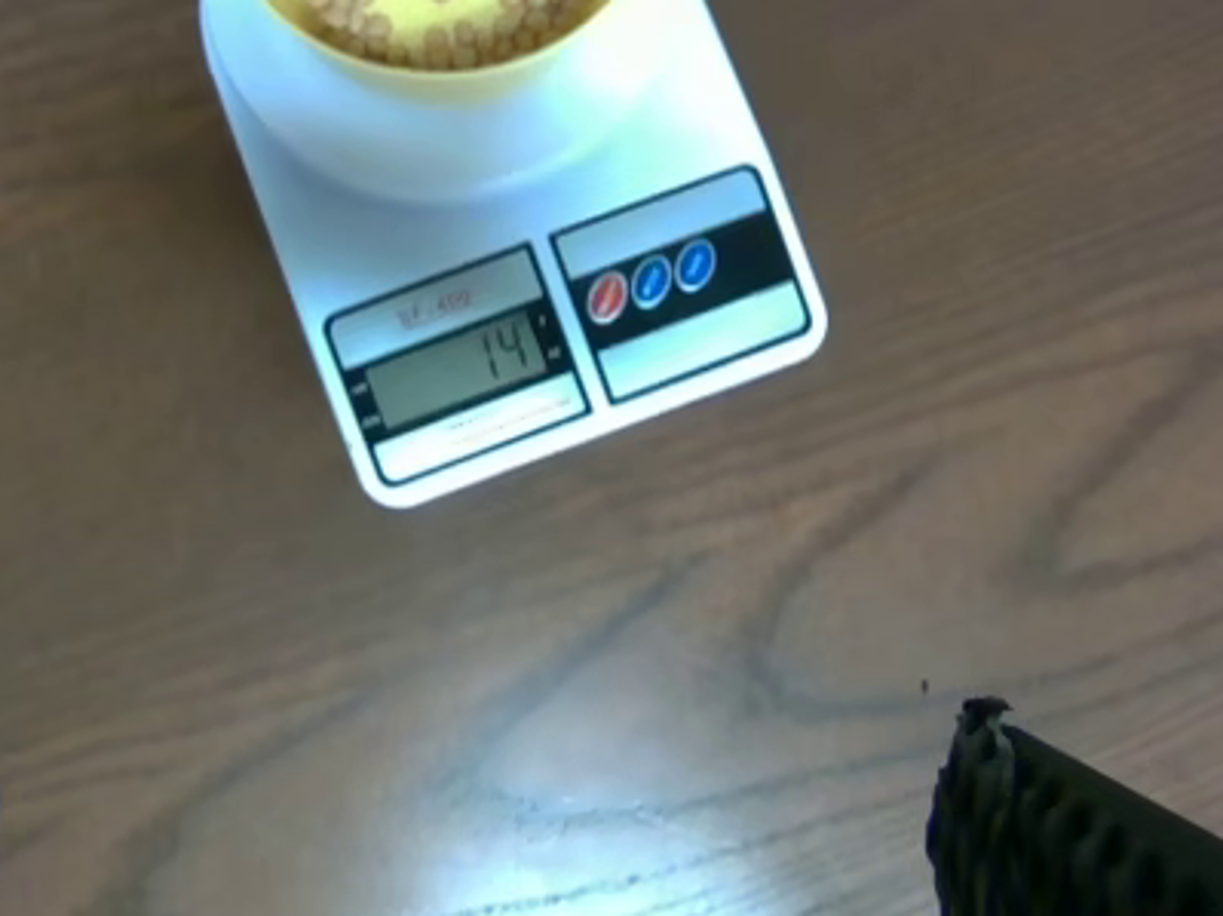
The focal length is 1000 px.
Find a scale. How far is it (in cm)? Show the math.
Pixel: (495, 225)
Endpoints: (270, 232), (732, 67)
Size in pixels = √((732 − 270)² + (232 − 67)²) = 491 px
True size ≈ 15.1 cm
Depth = focal length × true size / size in pixels = 1000 × 15.1 / 491 = 30.8 cm
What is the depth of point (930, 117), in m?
0.329
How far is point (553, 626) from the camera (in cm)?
31.4
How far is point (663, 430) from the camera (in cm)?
31.9
